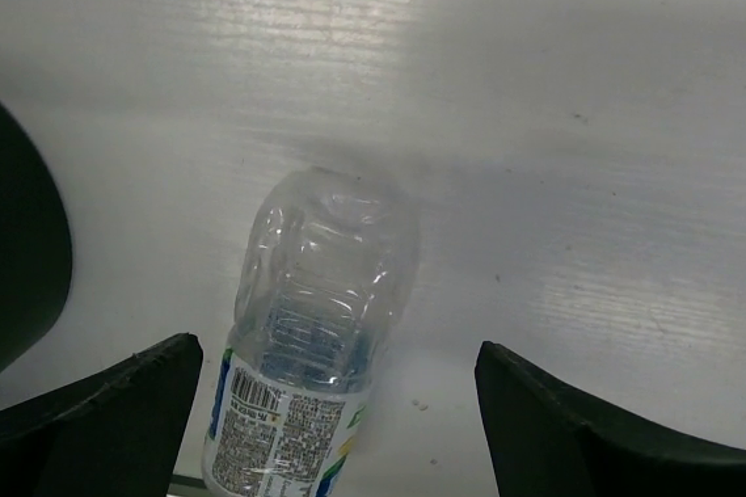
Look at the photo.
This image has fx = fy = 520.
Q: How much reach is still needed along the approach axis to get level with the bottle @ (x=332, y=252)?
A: Roughly 86 millimeters.
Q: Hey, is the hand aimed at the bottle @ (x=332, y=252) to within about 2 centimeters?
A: No.
